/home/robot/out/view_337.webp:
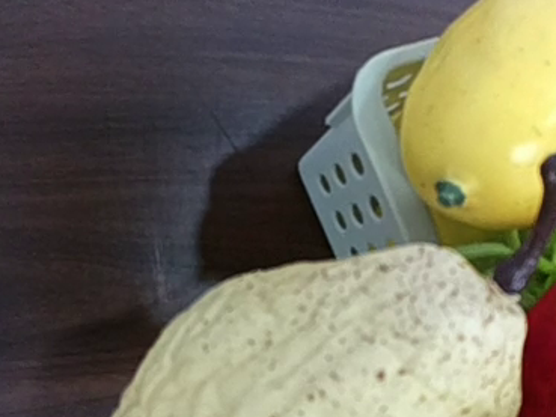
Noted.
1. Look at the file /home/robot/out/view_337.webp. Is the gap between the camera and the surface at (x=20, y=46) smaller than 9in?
yes
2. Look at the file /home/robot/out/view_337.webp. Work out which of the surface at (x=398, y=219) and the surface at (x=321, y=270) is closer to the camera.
surface at (x=321, y=270)
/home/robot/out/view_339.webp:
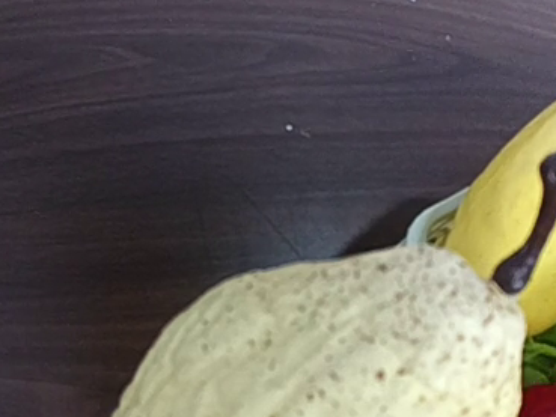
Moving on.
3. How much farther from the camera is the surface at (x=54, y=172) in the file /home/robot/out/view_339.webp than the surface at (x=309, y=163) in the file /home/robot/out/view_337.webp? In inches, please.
2.3
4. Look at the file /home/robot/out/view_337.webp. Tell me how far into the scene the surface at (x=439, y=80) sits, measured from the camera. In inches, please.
4.0
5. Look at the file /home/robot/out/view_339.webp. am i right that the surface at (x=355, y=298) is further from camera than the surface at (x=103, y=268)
no
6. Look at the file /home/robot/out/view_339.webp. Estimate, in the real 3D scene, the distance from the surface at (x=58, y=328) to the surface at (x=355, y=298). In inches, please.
8.0
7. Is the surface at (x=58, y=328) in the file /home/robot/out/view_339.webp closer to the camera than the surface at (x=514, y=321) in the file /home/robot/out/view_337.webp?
no
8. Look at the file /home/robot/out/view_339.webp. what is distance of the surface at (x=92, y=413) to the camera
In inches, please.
8.4
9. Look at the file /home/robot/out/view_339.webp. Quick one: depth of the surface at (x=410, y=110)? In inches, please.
11.9
